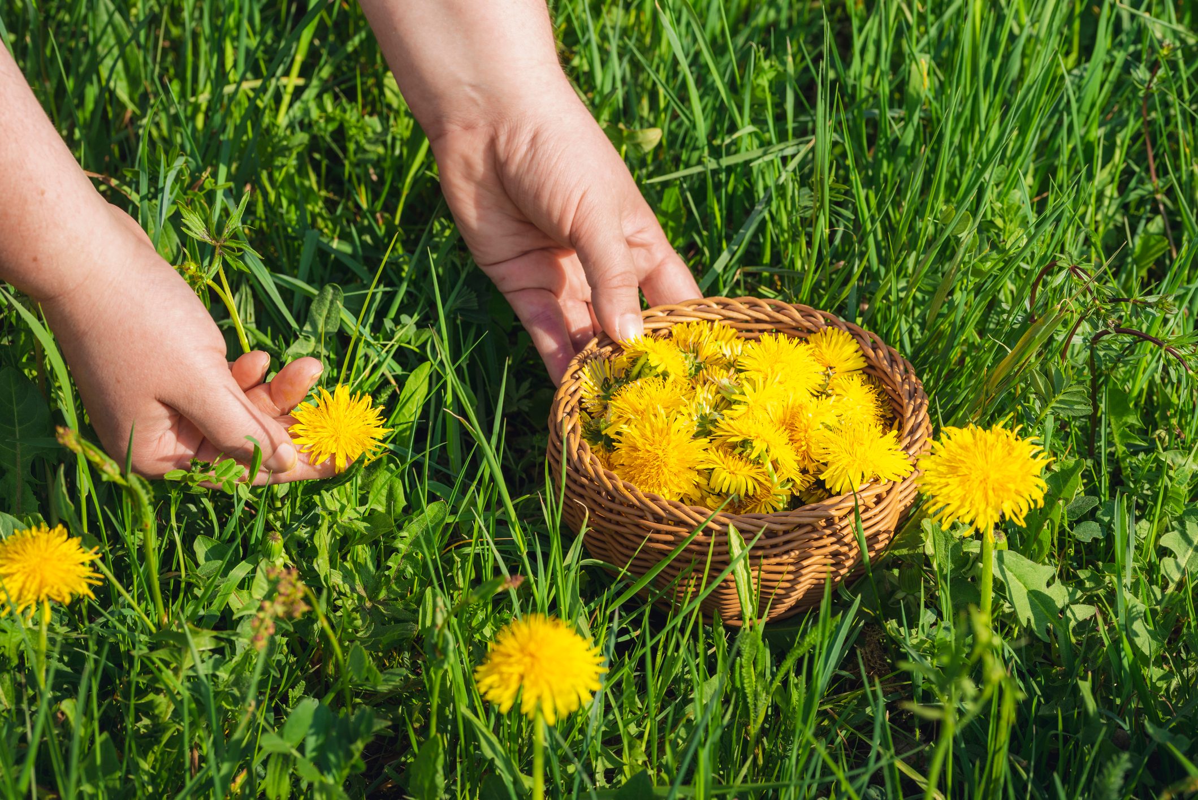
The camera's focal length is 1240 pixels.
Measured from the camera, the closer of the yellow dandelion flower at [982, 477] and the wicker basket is the yellow dandelion flower.
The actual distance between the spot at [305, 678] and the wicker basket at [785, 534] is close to 0.227 metres.
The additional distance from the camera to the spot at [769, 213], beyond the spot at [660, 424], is 0.154 metres.
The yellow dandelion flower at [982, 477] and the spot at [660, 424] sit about 0.155 metres from each other.
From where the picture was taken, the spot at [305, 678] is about 0.564 metres away.
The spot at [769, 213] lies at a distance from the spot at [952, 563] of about 0.249 metres.
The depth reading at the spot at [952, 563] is 0.571 metres.
